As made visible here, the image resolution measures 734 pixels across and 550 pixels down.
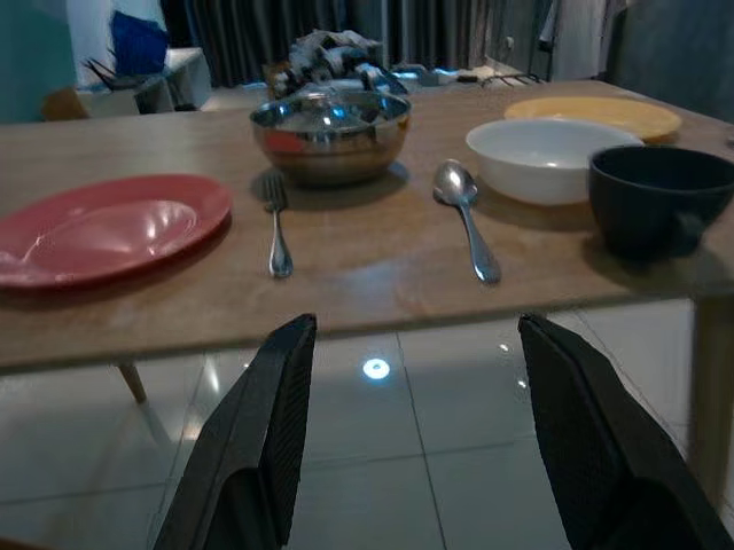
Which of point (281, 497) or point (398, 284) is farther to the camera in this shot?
point (398, 284)

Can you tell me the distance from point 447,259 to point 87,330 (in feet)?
0.807

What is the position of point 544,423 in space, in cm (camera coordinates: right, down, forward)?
(3.4, 3.0, 9.0)

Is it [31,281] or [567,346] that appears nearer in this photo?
[567,346]

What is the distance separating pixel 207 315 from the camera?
302mm

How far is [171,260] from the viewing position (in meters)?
0.357

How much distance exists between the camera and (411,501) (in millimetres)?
900

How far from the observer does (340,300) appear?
30.9cm

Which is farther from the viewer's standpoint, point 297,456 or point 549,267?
point 549,267

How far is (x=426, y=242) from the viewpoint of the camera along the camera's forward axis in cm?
36.9

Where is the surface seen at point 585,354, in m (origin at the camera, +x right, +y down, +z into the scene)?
(0.042, 0.016, 0.090)

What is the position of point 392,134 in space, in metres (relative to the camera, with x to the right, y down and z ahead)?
(0.024, -0.125, 0.429)

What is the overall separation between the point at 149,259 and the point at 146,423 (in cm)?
90.7

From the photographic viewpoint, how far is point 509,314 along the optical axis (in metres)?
0.296

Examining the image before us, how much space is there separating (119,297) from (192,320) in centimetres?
6.3

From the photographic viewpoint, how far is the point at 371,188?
463mm

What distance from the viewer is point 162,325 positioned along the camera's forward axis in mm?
296

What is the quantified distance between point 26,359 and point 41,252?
0.128 meters

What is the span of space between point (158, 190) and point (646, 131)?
531 millimetres

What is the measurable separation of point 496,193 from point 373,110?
0.165 metres

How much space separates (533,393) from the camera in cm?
10.2

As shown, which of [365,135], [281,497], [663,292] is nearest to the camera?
[281,497]

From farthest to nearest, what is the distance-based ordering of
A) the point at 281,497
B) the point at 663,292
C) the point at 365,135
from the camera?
the point at 365,135 > the point at 663,292 > the point at 281,497
